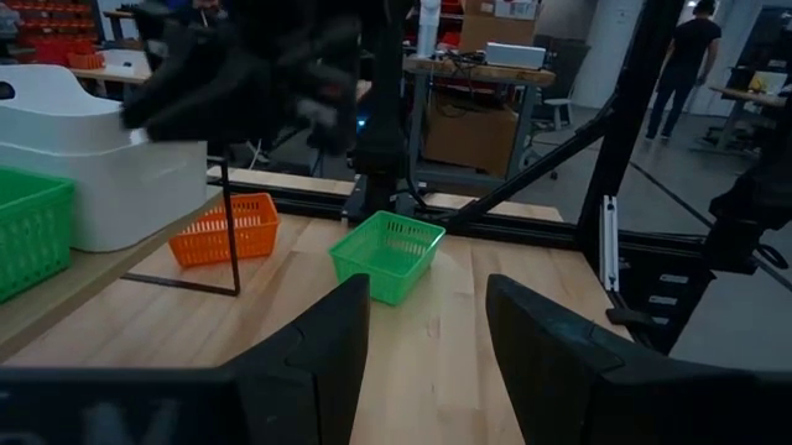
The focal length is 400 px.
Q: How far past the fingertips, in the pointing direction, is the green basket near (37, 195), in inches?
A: 5.7 inches
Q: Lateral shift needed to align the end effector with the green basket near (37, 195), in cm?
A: 23.9 centimetres left
